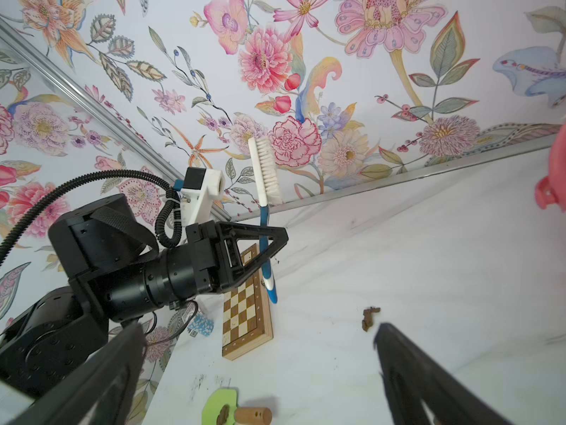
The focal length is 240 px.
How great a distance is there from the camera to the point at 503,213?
1.281 feet

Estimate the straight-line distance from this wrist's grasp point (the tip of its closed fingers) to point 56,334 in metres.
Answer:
0.189

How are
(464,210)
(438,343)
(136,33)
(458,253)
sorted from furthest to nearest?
(136,33) > (464,210) > (458,253) > (438,343)

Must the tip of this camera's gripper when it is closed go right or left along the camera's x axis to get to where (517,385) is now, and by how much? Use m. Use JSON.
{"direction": "right", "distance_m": 0.260}

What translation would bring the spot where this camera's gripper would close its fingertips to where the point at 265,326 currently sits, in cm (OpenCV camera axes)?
(-2.9, 17.3, 40.4)

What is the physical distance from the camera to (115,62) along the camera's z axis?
52.9 cm

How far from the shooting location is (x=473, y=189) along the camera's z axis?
1.428 ft

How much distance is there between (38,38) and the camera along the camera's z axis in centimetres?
52.2

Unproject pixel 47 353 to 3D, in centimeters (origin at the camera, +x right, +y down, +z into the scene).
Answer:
(-18.1, 10.1, 16.7)

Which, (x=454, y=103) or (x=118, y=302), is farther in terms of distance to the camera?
(x=454, y=103)

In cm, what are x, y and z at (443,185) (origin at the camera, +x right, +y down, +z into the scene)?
(29.2, -4.8, 47.2)

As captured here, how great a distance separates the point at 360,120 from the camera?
51.1cm

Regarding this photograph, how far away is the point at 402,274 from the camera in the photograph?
0.425 m

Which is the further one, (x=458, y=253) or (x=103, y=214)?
(x=458, y=253)

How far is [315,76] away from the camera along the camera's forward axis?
46.3cm

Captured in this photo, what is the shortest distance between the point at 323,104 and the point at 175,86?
1.170 feet

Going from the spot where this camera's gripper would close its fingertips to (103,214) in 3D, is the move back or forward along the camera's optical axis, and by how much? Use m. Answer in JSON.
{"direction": "forward", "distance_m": 0.094}

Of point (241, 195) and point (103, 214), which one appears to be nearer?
point (103, 214)

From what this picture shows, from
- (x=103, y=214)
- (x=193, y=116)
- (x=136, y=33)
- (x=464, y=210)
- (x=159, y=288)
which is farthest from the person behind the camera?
(x=193, y=116)

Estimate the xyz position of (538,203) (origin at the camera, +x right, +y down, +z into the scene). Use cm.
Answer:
(35.2, -1.2, 37.2)

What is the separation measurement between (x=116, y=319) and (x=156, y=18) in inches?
20.34

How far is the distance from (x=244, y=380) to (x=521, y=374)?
1.371 feet

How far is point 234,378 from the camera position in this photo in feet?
1.653

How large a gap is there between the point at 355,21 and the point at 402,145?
0.247 metres

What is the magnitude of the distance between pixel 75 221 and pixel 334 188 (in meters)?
0.580

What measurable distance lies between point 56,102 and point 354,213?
84.6 centimetres

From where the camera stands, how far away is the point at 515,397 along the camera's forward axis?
0.948 ft
